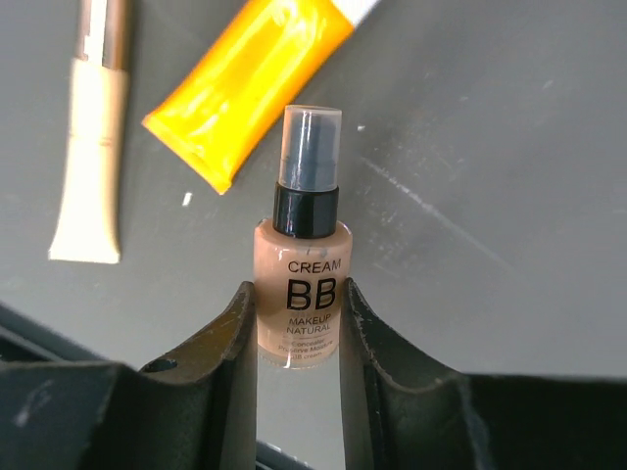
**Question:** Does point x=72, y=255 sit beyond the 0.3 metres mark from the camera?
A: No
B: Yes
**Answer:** A

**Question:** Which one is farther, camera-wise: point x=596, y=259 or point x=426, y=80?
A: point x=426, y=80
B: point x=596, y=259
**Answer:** B

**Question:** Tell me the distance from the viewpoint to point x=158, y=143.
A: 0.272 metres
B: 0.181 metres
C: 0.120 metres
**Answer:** B

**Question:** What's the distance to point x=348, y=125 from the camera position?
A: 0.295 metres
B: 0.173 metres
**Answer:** B

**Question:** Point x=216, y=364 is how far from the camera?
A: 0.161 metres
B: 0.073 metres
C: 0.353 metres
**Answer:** B

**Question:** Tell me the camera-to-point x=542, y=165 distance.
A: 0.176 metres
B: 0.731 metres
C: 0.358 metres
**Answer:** A

